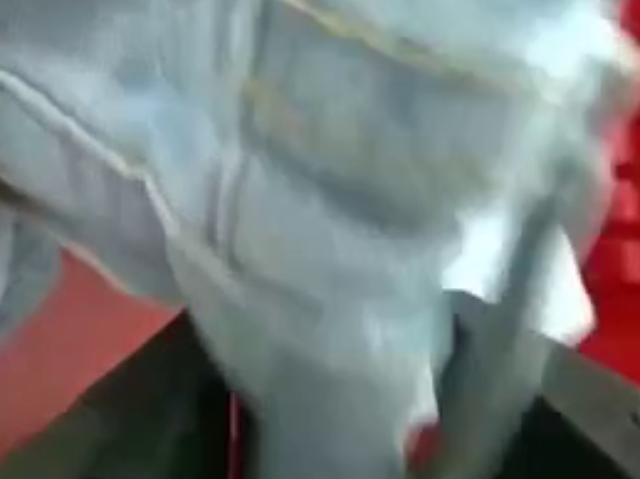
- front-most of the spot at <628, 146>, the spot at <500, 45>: spot at <500, 45>
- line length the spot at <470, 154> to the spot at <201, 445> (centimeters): 3.8
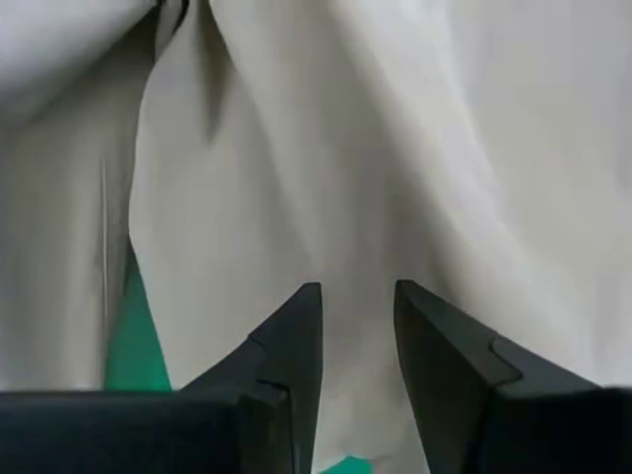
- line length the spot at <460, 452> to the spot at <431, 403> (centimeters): 1.3
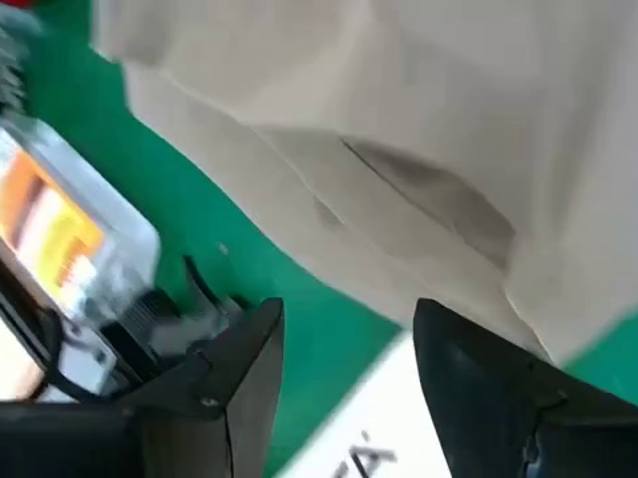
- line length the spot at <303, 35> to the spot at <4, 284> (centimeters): 31.5
